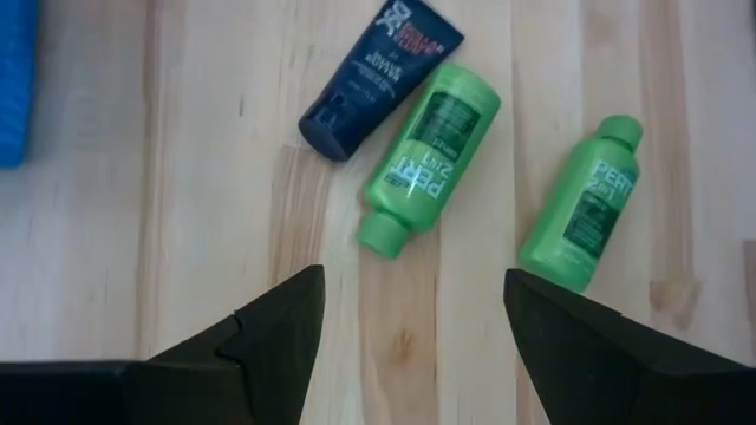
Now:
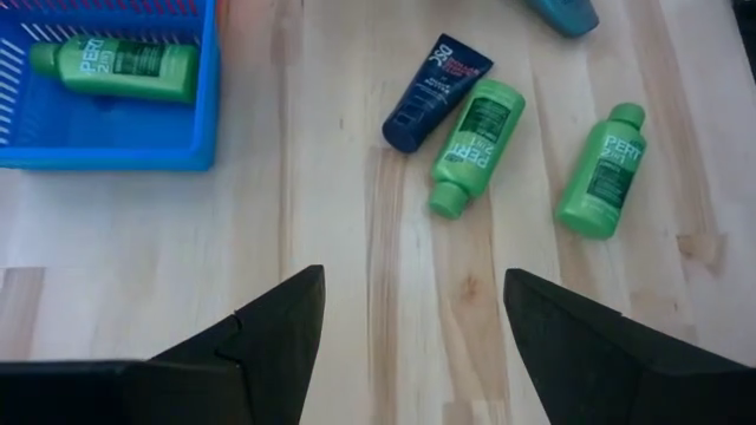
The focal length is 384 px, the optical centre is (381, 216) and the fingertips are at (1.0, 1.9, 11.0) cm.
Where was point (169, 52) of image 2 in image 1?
out of view
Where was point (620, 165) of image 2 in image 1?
[607, 202]
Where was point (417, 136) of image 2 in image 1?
[349, 141]
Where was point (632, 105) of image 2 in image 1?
[629, 119]
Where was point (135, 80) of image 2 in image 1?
out of view
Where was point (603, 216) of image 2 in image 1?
[578, 269]
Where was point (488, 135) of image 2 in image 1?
[447, 149]
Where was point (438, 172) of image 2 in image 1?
[374, 197]
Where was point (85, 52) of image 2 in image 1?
out of view
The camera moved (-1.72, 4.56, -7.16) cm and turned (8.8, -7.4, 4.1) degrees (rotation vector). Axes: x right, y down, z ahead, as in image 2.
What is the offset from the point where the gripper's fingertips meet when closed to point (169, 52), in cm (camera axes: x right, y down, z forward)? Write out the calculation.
Same point in image 1: out of view, so can't triangulate
Depth by eye ≈ 24.5 cm
Right of the camera ≈ -13.7 cm
Down from the camera ≈ -10.6 cm
From the fingertips = (right, down, depth) - fingertips = (-13.7, -10.6, 24.5) - (1.0, 1.9, 11.0) = (-14.7, -12.5, 13.5) cm
Between the fingers? no
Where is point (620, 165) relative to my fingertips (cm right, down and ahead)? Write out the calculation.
Same point in image 1: (607, 202)
Lens distortion: small
With the camera's turn undone = (607, 202) rotated by (-8.8, 7.4, -4.1) degrees = (681, 243)
Shift in y = 243 - 165 = 78 px
Pixels from centre = 243 - 216 = 27 px
Depth = (focal length · move down - pixels from centre · move ahead) / shift = (384 · 4.56 - 27 · (-7.16)) / 78 = (1751.04 - (-193.32)) / 78 = 1944.36 / 78 = 24.9 cm
Right of the camera ≈ 15.7 cm
Down from the camera ≈ -3.3 cm
From the fingertips = (right, down, depth) - fingertips = (15.7, -3.3, 24.9) - (1.0, 1.9, 11.0) = (14.7, -5.2, 13.9) cm
Between the fingers? no
